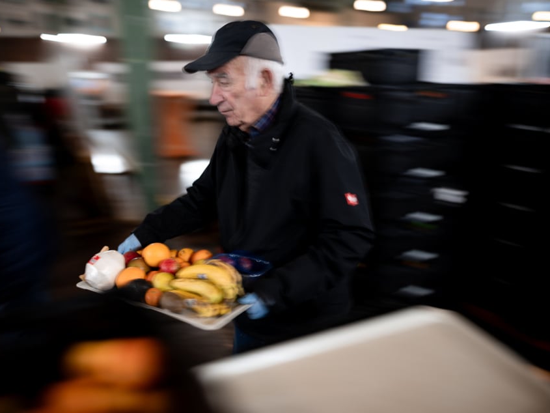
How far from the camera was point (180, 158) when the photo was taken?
7.96 metres

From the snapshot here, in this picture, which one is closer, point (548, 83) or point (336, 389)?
point (336, 389)

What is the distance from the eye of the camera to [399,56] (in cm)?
271

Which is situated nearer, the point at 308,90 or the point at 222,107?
the point at 222,107

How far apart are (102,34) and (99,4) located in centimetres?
229

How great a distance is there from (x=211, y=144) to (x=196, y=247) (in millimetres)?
4291

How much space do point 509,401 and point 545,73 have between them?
323cm

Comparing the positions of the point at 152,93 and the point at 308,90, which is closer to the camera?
the point at 308,90

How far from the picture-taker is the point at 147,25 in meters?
3.96

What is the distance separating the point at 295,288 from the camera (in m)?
1.20

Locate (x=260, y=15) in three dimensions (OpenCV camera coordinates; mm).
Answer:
(-168, -2229, 5279)

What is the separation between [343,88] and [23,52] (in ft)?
25.4

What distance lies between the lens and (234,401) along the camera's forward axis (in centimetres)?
72

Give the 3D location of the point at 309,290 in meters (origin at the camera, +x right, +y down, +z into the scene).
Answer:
(0.09, 0.23, 1.24)

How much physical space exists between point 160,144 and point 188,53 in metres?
3.11

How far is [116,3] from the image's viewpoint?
12.8 ft

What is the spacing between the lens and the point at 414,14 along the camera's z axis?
19.5ft

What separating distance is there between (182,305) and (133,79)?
3.42m

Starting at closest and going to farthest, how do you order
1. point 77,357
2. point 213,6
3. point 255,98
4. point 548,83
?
point 77,357 → point 255,98 → point 548,83 → point 213,6

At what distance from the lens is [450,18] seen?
20.1 ft

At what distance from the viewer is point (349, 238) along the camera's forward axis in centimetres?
126

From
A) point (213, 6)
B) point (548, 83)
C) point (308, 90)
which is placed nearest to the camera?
point (548, 83)

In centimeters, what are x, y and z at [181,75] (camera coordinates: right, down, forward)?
(-180, -254, 867)
